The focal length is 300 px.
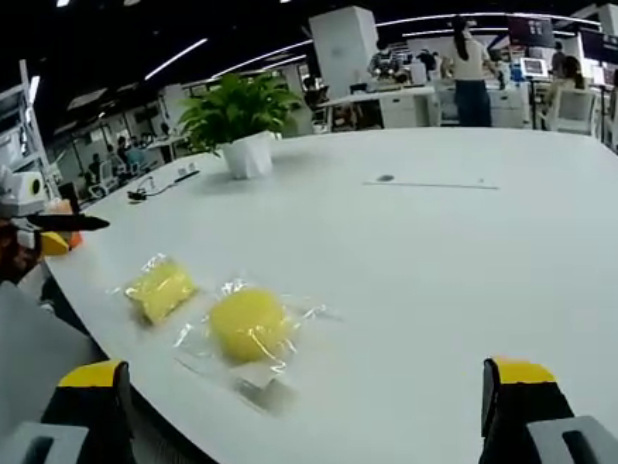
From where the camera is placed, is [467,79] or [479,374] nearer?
[479,374]

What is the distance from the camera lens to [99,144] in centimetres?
512.1

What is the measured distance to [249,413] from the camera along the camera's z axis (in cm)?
22.2

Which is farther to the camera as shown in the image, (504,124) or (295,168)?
(504,124)

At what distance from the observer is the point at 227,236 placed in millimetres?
559

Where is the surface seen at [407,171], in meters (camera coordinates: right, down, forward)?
(0.228, -0.141, 0.657)

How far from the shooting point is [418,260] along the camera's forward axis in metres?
0.365

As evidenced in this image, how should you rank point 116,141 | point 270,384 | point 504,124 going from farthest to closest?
1. point 116,141
2. point 504,124
3. point 270,384

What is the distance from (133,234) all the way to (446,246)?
754 millimetres

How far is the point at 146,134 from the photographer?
559.6cm

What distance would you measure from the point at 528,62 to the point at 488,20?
13.382 feet

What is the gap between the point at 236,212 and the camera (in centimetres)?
66.2

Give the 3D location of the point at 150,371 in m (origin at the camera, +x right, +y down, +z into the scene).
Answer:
(-0.184, 0.162, 0.281)

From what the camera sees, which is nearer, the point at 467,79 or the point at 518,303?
the point at 518,303

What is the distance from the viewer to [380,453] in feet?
0.554

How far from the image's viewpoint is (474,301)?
0.908ft

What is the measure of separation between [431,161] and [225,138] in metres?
0.581

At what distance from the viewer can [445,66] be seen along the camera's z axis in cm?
233.4

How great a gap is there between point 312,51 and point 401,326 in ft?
20.761

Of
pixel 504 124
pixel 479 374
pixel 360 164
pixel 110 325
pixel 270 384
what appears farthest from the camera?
pixel 504 124

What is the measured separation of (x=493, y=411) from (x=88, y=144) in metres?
7.121

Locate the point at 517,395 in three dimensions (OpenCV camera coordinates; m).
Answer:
(0.064, 0.050, 0.064)

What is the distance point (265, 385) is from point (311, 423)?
0.189 feet
